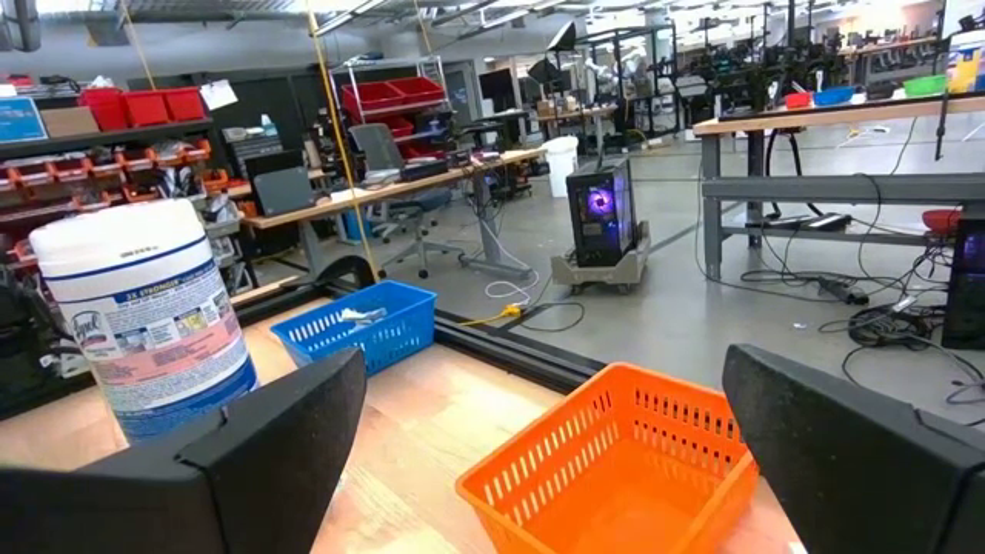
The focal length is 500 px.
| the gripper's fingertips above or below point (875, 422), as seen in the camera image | Above |
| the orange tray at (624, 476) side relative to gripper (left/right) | Right |
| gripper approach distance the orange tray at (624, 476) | 0.161 m |
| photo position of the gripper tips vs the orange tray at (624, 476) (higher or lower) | Higher |
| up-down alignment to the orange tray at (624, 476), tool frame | 0.177 m down |
